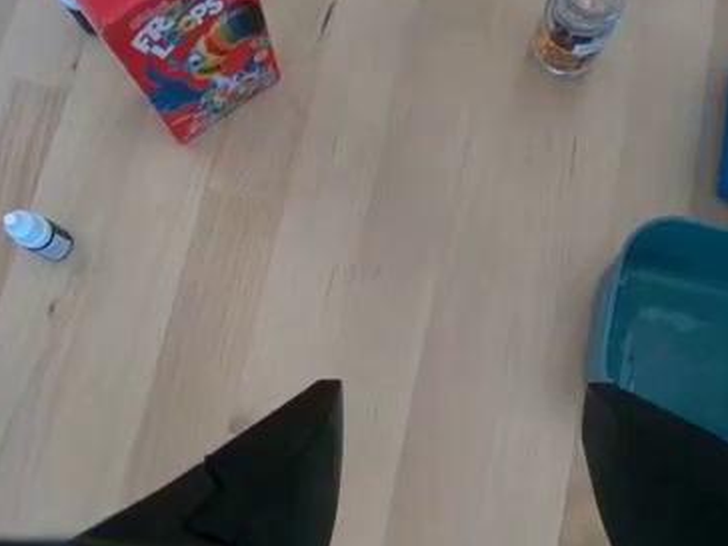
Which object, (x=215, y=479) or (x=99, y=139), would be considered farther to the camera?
(x=99, y=139)

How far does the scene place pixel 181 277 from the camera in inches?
14.73

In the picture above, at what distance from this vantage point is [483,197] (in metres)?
0.382

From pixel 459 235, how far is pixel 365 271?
5.8cm

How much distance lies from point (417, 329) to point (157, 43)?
19.3 cm

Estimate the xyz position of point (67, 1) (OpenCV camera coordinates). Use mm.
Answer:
(-166, -153, 383)

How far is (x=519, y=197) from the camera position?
0.381m

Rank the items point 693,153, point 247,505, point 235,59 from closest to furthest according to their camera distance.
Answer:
point 247,505, point 235,59, point 693,153

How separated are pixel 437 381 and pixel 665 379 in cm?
12.9

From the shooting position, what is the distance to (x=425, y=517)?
34.3cm

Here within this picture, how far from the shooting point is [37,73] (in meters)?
0.403

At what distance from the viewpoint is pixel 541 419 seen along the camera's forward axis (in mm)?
353

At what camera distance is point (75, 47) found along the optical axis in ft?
1.334

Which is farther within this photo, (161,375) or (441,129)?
(441,129)

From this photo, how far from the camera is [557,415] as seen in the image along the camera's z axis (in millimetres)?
353

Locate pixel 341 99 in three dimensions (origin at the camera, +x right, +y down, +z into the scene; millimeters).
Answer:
(-13, -104, 396)

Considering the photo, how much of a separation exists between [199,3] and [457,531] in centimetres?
28.9
